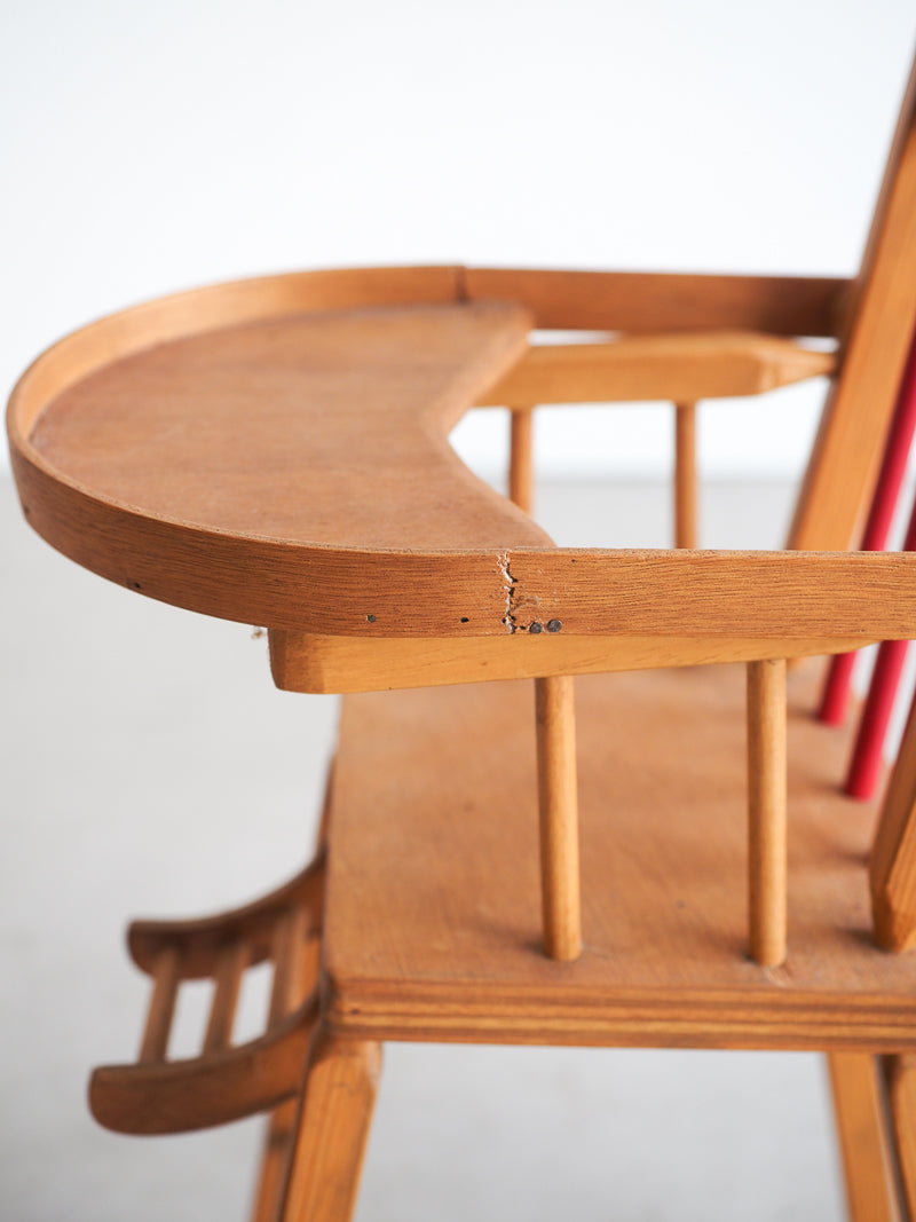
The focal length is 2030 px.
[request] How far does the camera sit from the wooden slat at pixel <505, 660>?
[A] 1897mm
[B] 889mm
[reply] B
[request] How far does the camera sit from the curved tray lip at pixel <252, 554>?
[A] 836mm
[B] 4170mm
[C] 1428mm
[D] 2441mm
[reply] A
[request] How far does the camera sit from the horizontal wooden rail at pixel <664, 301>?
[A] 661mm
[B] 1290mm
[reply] B
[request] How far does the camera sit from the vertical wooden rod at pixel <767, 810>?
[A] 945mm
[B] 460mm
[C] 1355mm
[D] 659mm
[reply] A
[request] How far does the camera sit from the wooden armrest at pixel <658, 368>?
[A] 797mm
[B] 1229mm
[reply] B
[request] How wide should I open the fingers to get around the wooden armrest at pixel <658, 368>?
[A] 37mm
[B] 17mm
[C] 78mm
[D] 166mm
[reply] A
